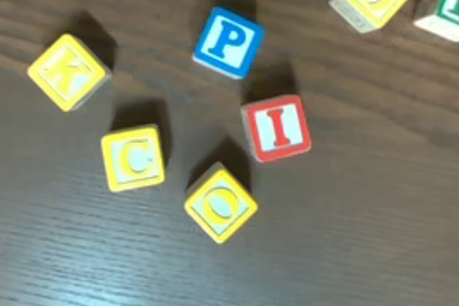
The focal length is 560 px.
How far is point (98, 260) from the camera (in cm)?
32.2
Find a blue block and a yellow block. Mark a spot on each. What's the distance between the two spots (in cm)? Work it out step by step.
Blue block: at (232, 36), depth ≈ 29.8 cm
Yellow block: at (129, 145), depth ≈ 29.4 cm
Offset in the image plane ≈ 7.9 cm
Depth offset = 29.8 − 29.4 = 0.4 cm
Distance = √(offset in the image plane² + depth offset²) = √(7.9² + 0.4²) = 7.9 cm
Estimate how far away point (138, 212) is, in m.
0.32
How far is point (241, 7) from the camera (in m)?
0.33
